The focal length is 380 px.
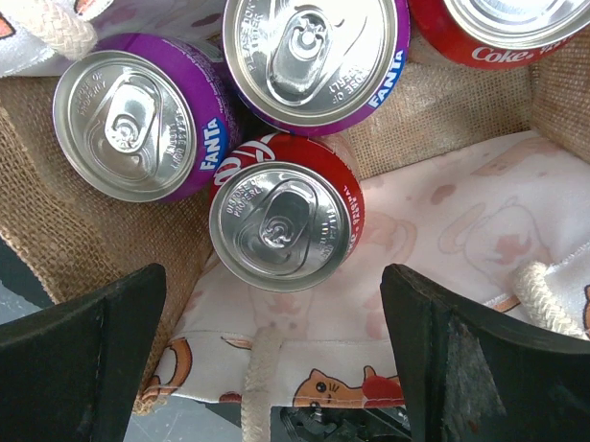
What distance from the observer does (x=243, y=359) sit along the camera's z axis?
145mm

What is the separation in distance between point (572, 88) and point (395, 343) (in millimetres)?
128

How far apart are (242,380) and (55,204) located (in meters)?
0.089

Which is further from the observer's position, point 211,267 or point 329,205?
point 211,267

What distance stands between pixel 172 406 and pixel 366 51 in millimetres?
359

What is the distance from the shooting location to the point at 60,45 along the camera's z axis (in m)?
0.108

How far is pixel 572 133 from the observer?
159 millimetres

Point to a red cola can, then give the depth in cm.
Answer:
(286, 222), 14.1 cm

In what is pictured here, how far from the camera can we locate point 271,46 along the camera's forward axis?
0.390ft

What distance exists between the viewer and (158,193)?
0.142 meters

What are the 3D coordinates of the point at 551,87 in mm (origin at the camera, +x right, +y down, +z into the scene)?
(119, -62, 175)

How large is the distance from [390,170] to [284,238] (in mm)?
127

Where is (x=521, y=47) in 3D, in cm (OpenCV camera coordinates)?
(6.6, -5.1, 11.0)

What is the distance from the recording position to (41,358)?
7.2 cm

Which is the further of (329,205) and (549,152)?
(549,152)

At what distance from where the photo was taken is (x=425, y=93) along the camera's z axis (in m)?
0.224

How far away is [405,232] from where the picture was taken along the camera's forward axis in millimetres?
205
